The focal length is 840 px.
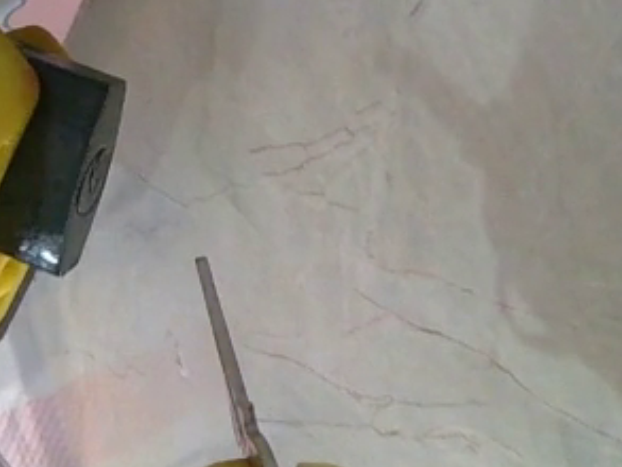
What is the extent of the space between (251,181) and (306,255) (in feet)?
0.059

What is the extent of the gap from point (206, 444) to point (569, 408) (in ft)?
0.447

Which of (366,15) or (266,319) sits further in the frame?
(266,319)

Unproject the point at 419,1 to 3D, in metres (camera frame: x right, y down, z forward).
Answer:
(0.013, -0.028, 0.098)

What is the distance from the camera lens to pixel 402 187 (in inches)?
4.47

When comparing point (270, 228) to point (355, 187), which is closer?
point (355, 187)

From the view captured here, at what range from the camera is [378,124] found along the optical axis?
0.113 m

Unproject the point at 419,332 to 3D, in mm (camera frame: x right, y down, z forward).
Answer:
(15, 14, 122)

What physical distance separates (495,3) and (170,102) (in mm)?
90

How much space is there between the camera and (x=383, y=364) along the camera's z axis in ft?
0.438

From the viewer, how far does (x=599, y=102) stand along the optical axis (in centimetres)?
8.3

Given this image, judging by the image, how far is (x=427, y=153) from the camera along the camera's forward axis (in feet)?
0.351

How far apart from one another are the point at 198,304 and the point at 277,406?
0.032m

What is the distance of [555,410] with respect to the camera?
0.104m

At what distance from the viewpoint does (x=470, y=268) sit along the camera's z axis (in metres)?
0.108

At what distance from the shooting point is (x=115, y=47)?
0.179m

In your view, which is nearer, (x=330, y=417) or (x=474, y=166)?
(x=474, y=166)

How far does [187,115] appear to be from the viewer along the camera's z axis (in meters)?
0.160

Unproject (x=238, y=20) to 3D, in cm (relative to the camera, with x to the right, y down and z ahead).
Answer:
(-1.2, -3.5, 13.3)

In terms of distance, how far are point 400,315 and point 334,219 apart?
0.70 inches

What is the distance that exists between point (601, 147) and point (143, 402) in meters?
0.198

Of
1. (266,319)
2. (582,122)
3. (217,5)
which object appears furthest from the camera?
(266,319)

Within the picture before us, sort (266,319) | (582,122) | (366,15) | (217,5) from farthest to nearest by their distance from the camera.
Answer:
1. (266,319)
2. (217,5)
3. (366,15)
4. (582,122)
